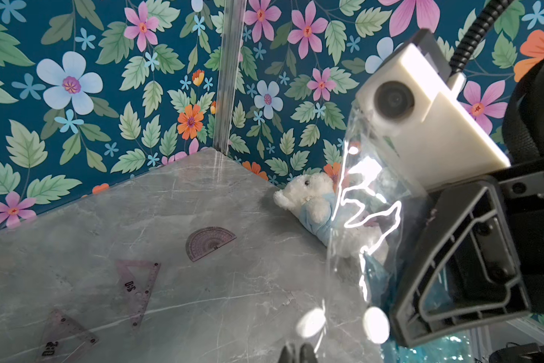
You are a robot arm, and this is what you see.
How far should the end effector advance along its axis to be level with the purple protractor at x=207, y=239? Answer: 35.6 centimeters.
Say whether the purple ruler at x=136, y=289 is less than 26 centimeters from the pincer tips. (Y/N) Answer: N.
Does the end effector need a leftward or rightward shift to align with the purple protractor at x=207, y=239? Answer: Left.
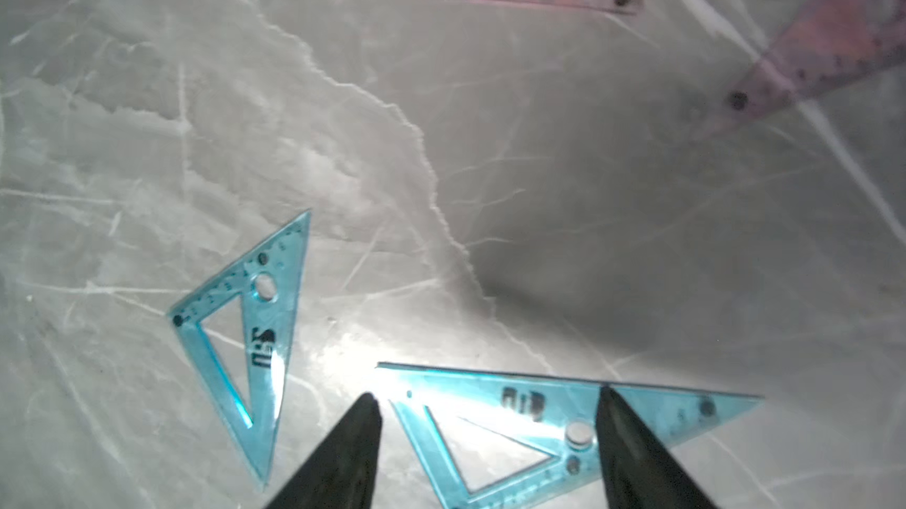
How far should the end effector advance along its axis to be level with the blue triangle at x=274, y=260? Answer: 5.2 centimeters.
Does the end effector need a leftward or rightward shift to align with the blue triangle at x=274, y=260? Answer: Left.
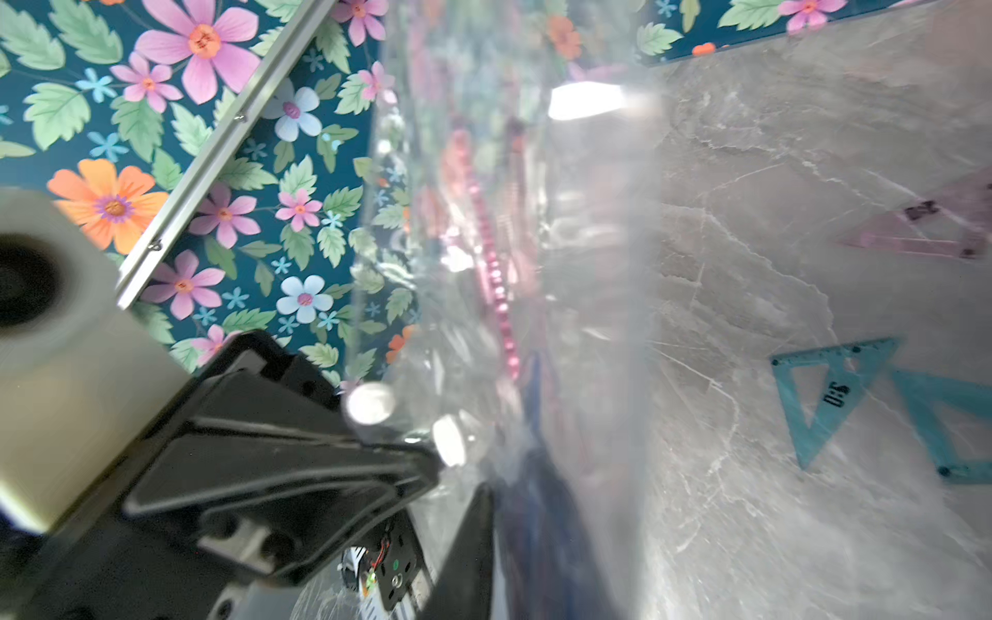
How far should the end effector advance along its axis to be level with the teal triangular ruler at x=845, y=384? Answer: 13.4 centimeters.
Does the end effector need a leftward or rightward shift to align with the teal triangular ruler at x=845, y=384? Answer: Right.
